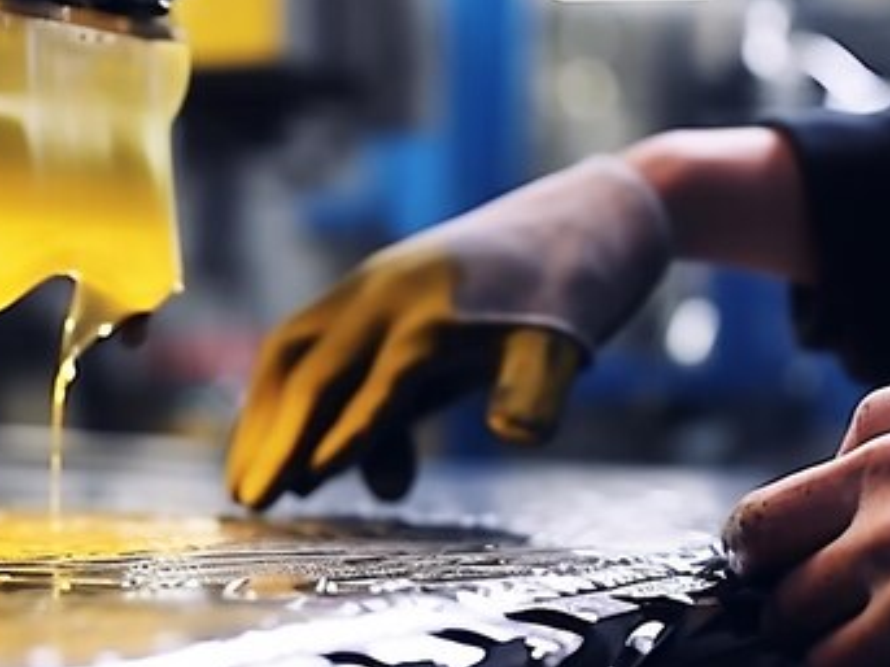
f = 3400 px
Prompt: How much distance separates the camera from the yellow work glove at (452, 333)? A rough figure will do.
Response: about 1.3 m

